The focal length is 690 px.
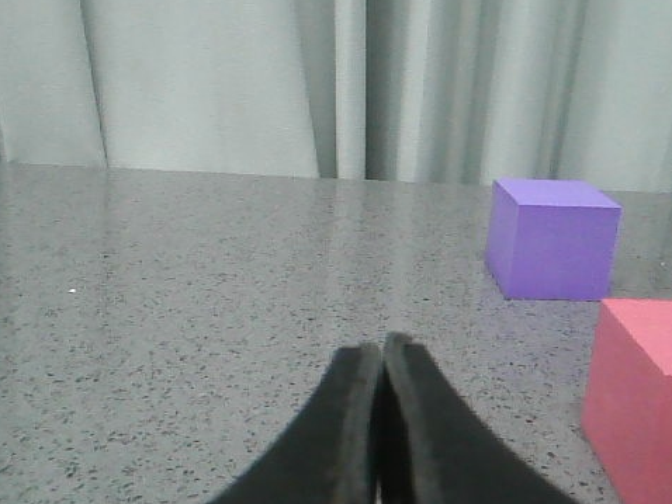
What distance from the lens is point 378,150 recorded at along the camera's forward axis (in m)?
0.68

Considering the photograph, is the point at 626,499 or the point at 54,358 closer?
the point at 626,499

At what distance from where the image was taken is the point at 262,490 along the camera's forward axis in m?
0.07

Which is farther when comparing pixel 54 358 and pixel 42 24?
pixel 42 24

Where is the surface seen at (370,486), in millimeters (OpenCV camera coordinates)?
(5, 31, 94)

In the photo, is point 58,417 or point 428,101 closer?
point 58,417

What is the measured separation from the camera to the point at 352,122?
64.8 centimetres

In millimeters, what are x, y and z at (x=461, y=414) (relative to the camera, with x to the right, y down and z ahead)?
(17, 22, 92)

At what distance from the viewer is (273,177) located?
654mm

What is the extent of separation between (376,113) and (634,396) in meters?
0.47

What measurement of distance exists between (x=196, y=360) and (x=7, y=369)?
3.17 inches

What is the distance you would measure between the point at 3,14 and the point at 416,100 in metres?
0.37

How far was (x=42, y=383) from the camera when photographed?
0.31 m

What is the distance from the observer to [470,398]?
0.31 meters

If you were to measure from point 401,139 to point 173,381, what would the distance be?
0.41 metres

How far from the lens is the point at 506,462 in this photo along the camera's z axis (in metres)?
0.08

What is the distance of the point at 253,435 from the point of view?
0.28m

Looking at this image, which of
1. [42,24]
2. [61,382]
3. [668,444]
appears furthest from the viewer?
[42,24]

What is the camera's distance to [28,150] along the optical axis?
65.6 cm

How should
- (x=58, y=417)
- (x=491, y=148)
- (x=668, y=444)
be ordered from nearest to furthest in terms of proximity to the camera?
(x=668, y=444)
(x=58, y=417)
(x=491, y=148)

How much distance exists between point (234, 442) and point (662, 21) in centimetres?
55.8

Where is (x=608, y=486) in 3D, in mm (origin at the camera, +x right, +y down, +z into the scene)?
(101, 87, 254)

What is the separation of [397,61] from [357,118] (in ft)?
0.22
